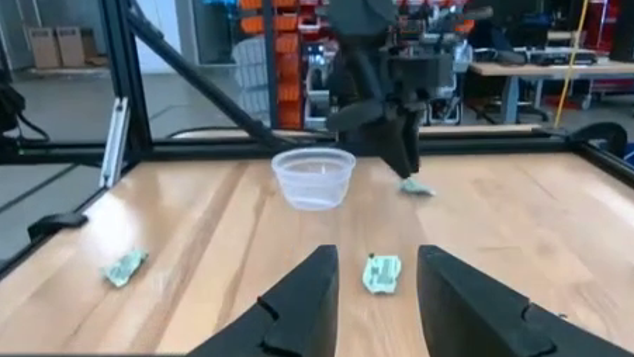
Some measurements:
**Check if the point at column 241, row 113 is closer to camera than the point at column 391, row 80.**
nope

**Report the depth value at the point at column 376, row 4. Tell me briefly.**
Looks like 42.9cm.

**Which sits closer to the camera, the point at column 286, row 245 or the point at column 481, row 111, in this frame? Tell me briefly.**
The point at column 286, row 245, it seems.

